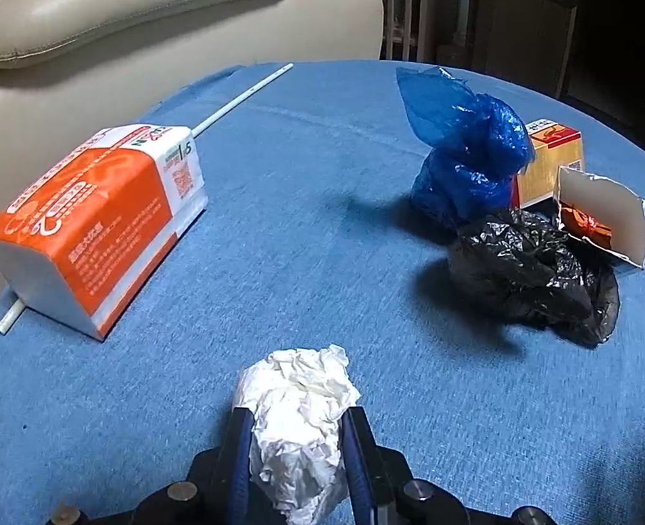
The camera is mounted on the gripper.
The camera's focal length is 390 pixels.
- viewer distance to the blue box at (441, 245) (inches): Can't see any blue box.
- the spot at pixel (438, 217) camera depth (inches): 9.6
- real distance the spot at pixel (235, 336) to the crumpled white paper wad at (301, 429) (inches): 3.9
